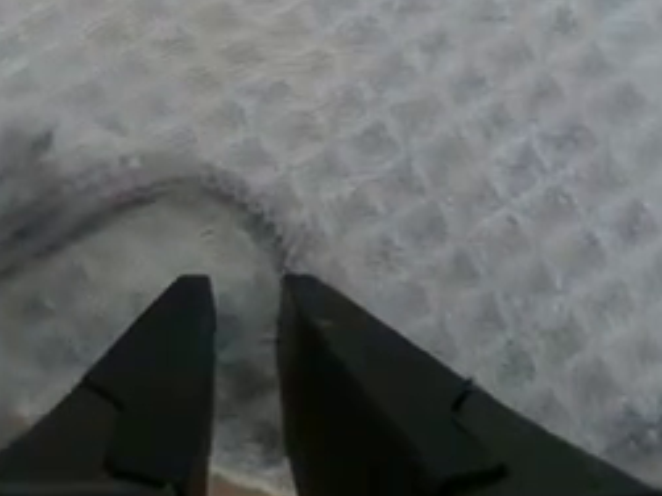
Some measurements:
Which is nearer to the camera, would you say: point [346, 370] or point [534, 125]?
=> Point [346, 370]
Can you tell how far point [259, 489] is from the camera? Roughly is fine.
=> 115 mm
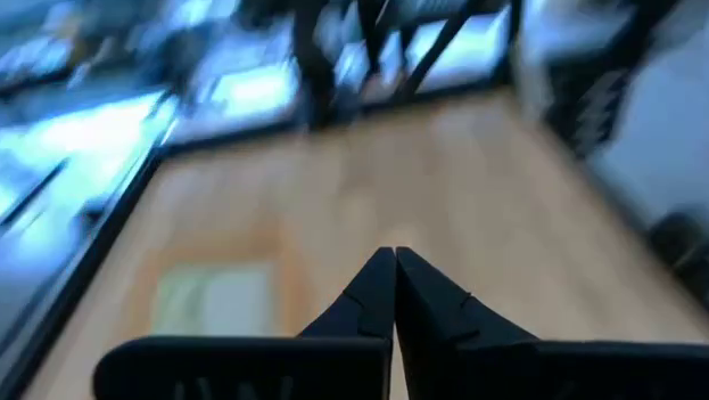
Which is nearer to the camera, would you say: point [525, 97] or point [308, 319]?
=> Point [308, 319]
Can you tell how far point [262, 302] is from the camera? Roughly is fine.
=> 404 mm
